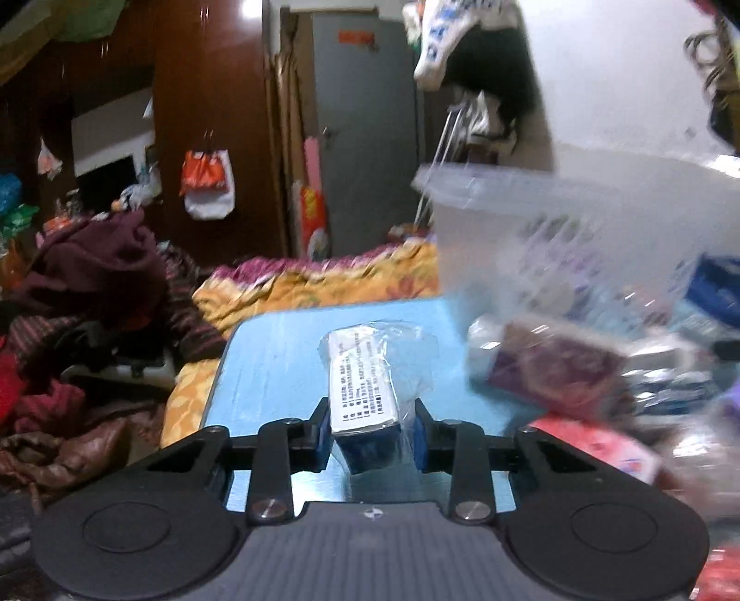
how much further back is the surface at (362,123) compared to the surface at (538,469)
Use m. Round it. Tell me briefly.
=> Just about 2.1 m.
Find the real distance, not the image one, between the surface at (272,123) and the surface at (484,119). Use m. Round it. Tell me briefly.
=> About 1.4 m, straight-line.
What's the distance from my viewpoint to the surface at (146,135) (m)? Round it. Tell me briefly.
=> About 1.9 m.
The surface at (484,119) is how far from the camera (m)? Round it. Tell me briefly.
=> Its depth is about 1.2 m.
Please tell me the depth of the surface at (169,149) as seen from the camera. Use m. Round it. Tell me briefly.
=> The depth is 1.7 m.
